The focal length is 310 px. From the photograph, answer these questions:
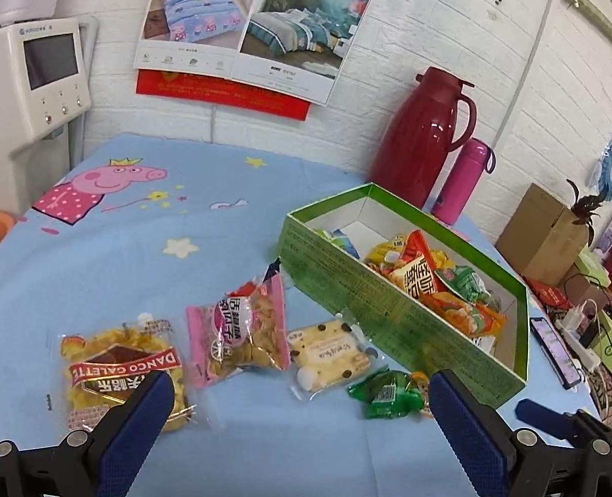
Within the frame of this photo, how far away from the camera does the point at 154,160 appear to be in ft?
1.595

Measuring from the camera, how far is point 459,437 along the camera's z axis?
0.075 m

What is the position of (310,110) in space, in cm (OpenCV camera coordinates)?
(1.0, -28.9, 60.1)

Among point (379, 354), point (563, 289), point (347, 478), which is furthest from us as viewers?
point (563, 289)

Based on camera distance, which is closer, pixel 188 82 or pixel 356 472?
pixel 356 472

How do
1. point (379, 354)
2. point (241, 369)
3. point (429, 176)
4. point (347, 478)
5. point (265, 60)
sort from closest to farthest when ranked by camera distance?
1. point (347, 478)
2. point (241, 369)
3. point (379, 354)
4. point (265, 60)
5. point (429, 176)

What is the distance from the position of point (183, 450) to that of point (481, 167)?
665 millimetres

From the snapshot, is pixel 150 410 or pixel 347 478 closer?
pixel 150 410

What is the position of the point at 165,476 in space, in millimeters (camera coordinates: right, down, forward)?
(-89, 140, 140)

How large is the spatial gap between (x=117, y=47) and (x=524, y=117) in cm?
96.5

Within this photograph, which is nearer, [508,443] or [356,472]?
[508,443]

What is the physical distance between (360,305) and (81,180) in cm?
43.9

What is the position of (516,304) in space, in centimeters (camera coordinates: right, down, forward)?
(29.2, 7.0, 35.3)

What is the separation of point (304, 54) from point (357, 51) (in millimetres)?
110

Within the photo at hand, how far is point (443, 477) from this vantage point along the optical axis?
0.600 ft

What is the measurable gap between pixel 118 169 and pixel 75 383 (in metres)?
0.398

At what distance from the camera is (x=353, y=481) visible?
171 mm

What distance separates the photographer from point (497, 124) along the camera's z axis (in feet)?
2.093

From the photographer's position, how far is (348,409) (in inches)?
8.69

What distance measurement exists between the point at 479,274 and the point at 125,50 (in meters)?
0.755

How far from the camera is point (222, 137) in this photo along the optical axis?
24.11 inches

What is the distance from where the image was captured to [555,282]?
782mm

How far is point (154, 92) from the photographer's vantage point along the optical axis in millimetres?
523
